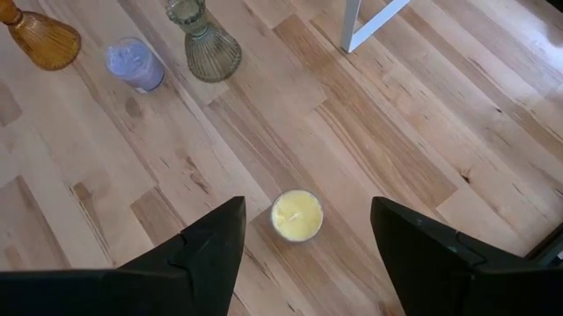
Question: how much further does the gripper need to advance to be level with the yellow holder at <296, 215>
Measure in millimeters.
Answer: Something like 144 mm.

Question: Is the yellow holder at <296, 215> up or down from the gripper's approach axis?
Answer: Shift down.

